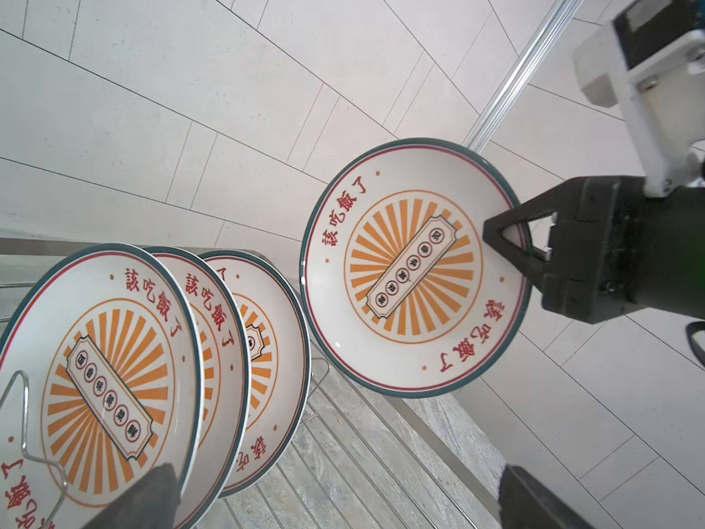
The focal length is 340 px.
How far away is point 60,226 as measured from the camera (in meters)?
0.442

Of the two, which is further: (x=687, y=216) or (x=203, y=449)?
(x=203, y=449)

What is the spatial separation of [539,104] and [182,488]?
2.873 ft

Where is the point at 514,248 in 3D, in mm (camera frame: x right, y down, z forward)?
(112, -9, 243)

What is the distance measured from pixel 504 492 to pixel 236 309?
163mm

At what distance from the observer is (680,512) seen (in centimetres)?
52.2

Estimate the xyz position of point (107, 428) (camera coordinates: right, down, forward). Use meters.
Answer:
(-0.144, 0.090, 0.187)

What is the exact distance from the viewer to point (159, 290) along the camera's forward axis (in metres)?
0.195

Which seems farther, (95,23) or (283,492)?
(95,23)

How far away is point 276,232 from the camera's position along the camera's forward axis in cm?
66.0

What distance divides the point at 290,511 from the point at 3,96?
1.640 ft

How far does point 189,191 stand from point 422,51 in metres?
0.455

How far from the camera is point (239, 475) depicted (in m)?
0.233

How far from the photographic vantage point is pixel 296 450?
14.48 inches

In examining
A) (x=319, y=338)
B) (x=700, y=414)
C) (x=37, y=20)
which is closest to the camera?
(x=319, y=338)

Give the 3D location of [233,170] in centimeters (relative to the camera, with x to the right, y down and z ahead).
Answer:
(-19.2, -13.7, 54.5)

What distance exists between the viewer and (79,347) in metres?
0.211

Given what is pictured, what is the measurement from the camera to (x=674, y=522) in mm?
523

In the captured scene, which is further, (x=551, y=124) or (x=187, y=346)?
(x=551, y=124)

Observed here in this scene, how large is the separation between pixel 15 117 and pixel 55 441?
1.176ft

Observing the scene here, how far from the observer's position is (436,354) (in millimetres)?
279

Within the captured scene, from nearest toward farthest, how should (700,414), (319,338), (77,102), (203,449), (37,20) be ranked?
(203,449) → (319,338) → (37,20) → (77,102) → (700,414)

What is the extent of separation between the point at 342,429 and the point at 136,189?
42.2 centimetres
